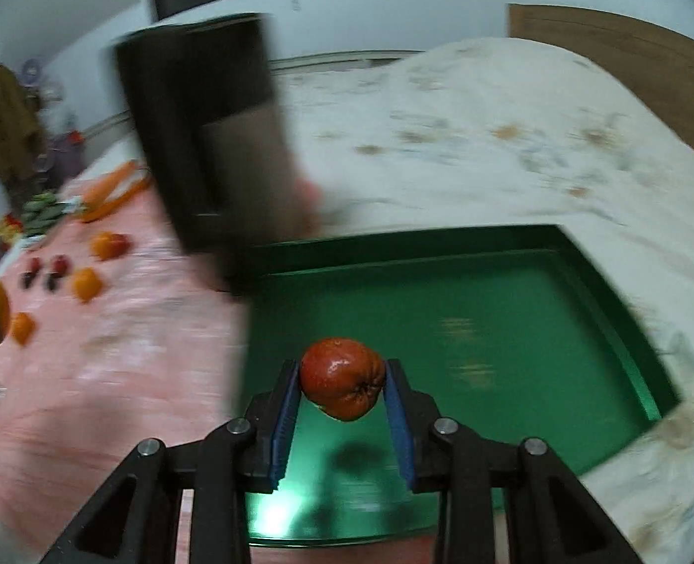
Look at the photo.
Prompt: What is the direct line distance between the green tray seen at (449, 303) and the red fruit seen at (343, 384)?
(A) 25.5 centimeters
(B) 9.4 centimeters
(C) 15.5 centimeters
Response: C

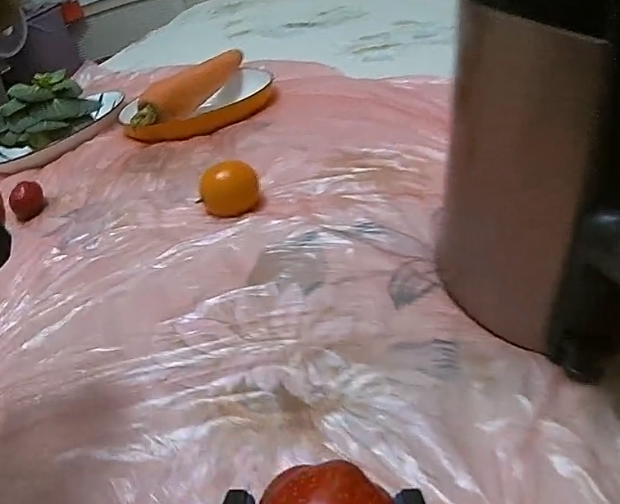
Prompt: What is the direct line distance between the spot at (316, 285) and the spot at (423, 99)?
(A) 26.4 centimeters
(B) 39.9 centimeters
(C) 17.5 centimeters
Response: A

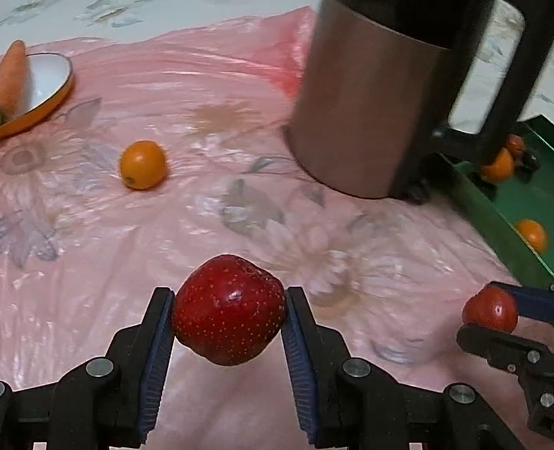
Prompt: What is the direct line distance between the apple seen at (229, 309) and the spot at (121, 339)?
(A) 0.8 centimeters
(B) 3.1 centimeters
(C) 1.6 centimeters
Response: B

